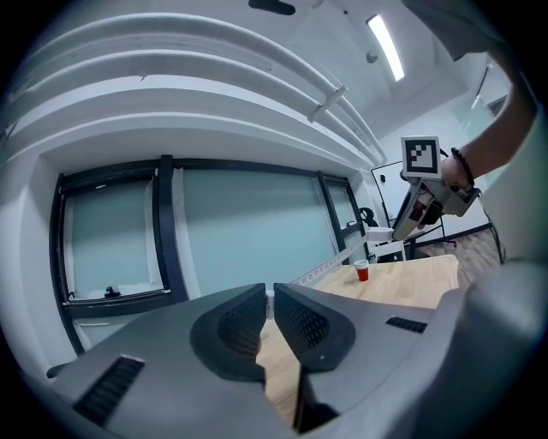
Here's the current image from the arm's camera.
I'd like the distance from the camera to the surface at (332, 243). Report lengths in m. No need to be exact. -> 1.50 meters
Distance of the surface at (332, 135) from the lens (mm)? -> 1281 millimeters
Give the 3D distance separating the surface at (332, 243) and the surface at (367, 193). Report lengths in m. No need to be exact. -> 1.22 meters
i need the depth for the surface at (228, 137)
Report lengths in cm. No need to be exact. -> 72 centimeters
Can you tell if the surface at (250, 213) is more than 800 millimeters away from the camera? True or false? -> true
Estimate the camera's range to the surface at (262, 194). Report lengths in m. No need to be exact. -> 1.12 meters
